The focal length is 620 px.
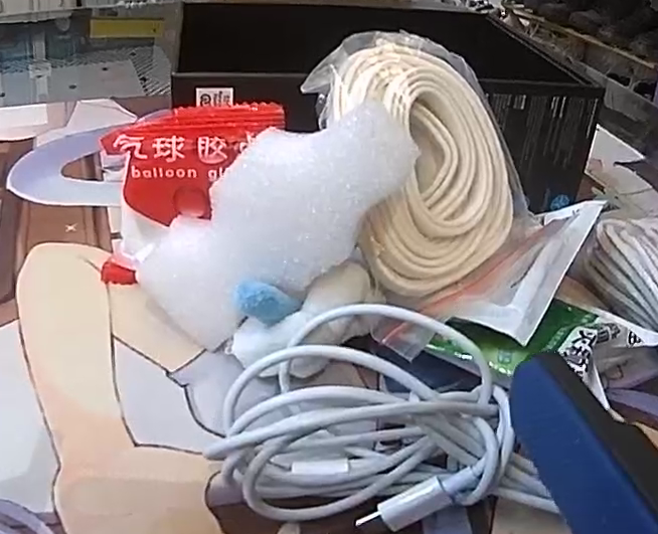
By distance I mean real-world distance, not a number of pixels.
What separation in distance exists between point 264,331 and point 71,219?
123mm

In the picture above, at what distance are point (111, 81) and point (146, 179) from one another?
9.84 inches

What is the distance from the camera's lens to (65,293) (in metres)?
0.212

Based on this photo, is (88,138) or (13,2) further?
(13,2)

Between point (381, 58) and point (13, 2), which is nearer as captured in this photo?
point (381, 58)

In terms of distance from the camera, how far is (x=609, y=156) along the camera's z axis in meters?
0.362

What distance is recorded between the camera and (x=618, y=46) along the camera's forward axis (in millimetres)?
1449

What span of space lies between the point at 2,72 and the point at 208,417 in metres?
0.361

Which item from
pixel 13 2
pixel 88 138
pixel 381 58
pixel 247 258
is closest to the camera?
pixel 247 258

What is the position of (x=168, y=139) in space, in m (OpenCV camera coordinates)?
(-0.051, -0.040, 0.190)

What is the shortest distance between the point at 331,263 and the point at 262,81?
0.073 meters

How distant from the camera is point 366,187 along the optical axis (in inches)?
6.46

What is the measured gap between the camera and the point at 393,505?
0.144 metres

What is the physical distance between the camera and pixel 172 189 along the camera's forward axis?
197mm

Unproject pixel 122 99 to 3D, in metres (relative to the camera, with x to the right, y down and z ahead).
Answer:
(-0.130, -0.105, 0.363)

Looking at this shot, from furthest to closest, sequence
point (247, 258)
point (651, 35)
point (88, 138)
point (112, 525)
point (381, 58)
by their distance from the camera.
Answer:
point (651, 35) > point (88, 138) > point (381, 58) > point (247, 258) > point (112, 525)

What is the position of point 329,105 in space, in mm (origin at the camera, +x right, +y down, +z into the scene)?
(1, -51, 189)

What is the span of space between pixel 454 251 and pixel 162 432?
0.104 metres

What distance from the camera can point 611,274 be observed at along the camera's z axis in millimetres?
227

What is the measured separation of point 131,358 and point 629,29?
1.659 meters

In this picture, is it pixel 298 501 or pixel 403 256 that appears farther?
pixel 403 256

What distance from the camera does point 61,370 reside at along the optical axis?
7.20 inches

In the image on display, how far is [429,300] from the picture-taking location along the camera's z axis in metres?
0.189
